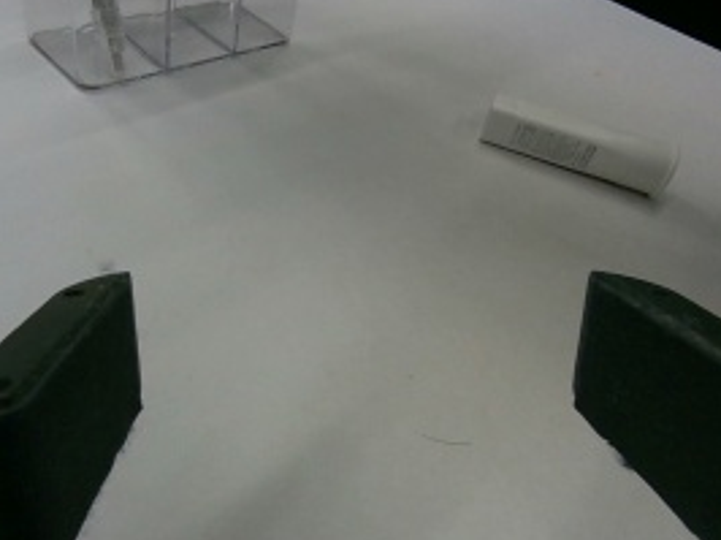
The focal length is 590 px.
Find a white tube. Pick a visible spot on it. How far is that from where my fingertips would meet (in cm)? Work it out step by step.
Where the fingertips would meet: at (361, 302), depth ≈ 11.4 cm
White tube: at (613, 156), depth ≈ 27.6 cm
Ahead = object depth - fingertip depth = 27.6 - 11.4 = 16.2 cm
Right of the fingertips ≈ 13.3 cm
Down from the fingertips ≈ -5.8 cm
Total distance = √(ahead² + right² + down²) = √(16.2² + 13.3² + (-5.8)²) = 21.7 cm
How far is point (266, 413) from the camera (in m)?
0.167
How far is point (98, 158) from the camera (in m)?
0.233
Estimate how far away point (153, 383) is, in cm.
16.7
